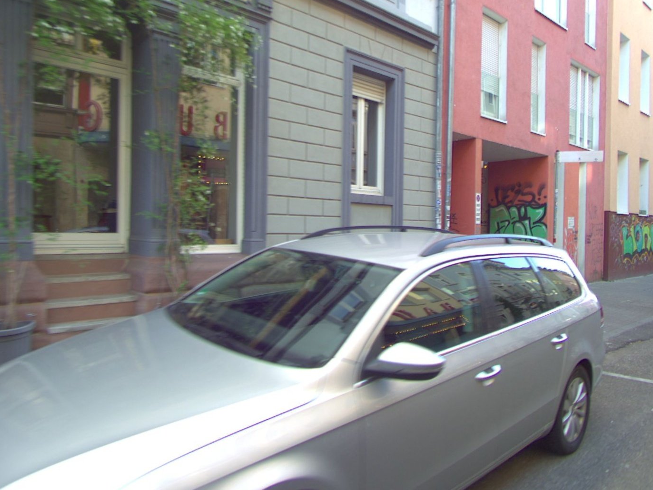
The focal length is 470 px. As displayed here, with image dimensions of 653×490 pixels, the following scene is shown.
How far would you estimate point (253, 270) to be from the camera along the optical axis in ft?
10.7

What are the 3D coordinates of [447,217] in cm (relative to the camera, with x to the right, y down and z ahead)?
(217, -47, 858)

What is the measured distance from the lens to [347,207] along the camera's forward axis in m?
7.00

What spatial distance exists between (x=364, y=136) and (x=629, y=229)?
1027 cm

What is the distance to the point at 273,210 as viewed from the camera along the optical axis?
6146 millimetres

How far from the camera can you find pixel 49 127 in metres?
8.70

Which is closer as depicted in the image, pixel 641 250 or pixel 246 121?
pixel 246 121

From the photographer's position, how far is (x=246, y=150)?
6.11m

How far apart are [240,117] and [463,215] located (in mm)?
5375

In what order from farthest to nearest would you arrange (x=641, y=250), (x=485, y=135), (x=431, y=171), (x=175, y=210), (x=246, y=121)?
(x=641, y=250), (x=485, y=135), (x=431, y=171), (x=246, y=121), (x=175, y=210)

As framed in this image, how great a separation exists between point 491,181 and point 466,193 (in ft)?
11.3

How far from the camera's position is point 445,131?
8573 millimetres

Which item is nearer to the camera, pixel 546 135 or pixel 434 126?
pixel 434 126

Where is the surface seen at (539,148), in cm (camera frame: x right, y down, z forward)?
(495, -217, 1107)

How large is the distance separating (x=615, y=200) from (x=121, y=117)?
1355 centimetres

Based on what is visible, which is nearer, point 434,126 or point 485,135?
point 434,126

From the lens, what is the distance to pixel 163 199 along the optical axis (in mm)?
5185

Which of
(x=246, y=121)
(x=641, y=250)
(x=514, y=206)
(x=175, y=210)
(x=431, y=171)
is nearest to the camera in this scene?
(x=175, y=210)

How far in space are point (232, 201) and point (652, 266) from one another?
1574cm

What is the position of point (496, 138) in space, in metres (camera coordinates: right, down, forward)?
(3.49, -2.12, 9.79)

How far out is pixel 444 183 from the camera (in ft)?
28.4

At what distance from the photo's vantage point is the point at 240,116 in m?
6.09

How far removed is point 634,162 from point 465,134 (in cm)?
879
